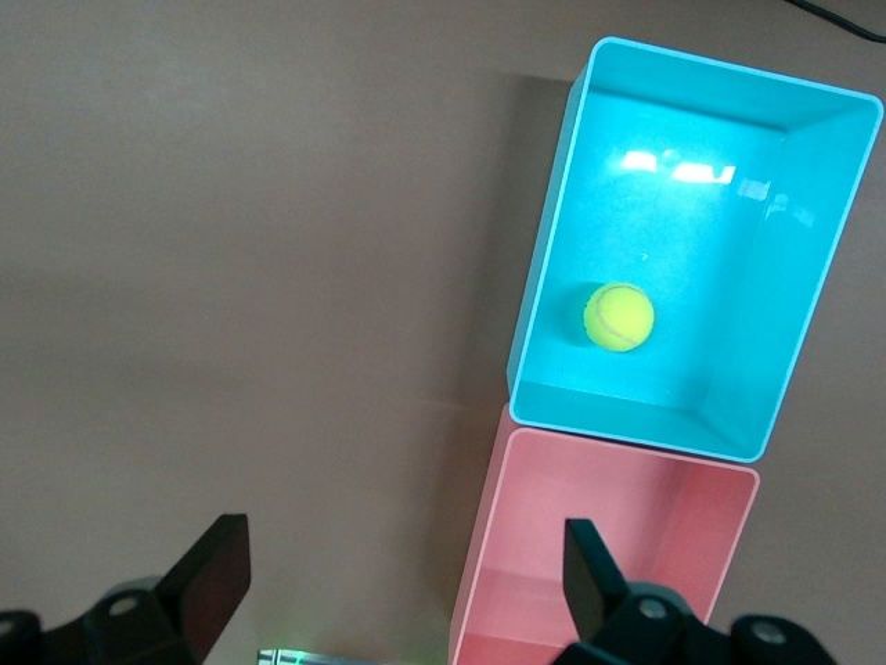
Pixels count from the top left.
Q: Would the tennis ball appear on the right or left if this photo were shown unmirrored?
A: right
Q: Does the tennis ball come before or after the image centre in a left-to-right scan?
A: after
